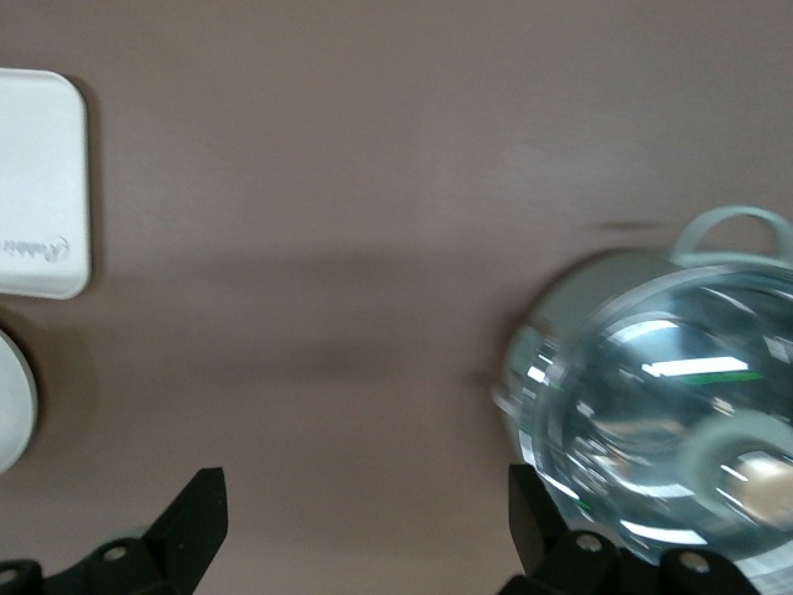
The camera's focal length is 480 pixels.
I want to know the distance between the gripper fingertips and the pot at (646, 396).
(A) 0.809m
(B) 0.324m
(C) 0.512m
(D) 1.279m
B
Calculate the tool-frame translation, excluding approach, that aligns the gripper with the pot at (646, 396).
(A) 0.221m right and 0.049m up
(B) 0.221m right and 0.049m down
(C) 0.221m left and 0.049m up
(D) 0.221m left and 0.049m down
B
